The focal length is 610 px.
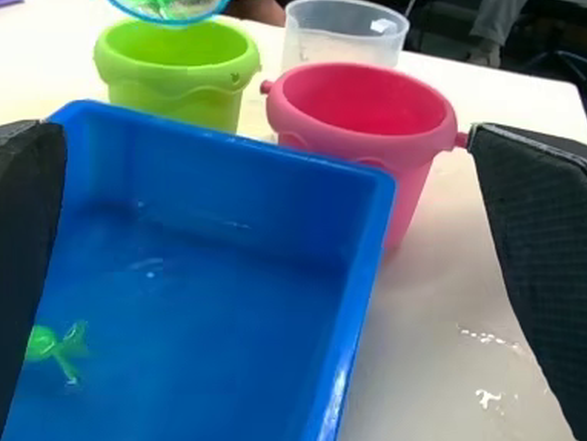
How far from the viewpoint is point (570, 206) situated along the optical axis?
0.246ft

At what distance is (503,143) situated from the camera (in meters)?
0.090

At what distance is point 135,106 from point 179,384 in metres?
0.185

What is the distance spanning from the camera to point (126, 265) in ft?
1.051

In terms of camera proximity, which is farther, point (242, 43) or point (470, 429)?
point (242, 43)

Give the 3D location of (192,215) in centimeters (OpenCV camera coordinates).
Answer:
(-5.9, -0.3, 34.5)

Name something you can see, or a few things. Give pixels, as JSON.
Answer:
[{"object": "clear cup", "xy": [344, 31]}]

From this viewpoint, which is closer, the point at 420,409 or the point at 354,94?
the point at 420,409

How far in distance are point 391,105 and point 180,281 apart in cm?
18.5

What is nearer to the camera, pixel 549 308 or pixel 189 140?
pixel 549 308

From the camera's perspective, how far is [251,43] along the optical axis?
15.71 inches

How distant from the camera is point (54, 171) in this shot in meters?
0.088

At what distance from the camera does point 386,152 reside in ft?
1.054

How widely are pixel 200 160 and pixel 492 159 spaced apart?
248mm

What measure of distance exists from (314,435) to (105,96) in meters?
0.400

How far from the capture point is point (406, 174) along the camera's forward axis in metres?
0.335

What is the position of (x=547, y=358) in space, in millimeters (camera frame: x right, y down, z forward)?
(33, 18, 82)

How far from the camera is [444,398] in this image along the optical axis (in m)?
0.296
